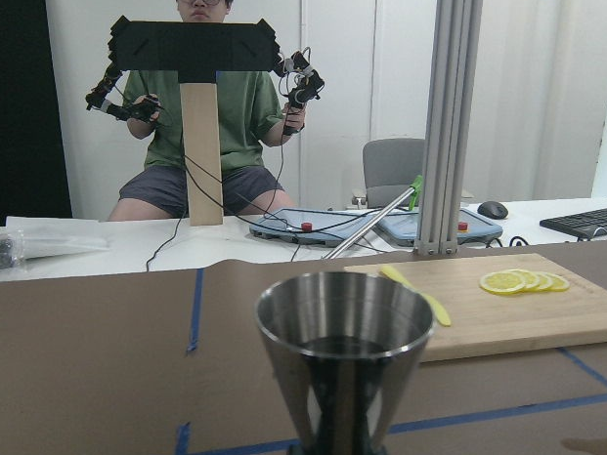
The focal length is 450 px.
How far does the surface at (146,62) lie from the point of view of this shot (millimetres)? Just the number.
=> 1177
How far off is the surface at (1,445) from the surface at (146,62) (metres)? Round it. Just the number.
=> 1.03
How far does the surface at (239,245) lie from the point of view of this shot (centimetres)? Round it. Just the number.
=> 115
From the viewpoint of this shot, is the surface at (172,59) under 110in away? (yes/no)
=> Yes
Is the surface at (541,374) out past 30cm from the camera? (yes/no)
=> Yes
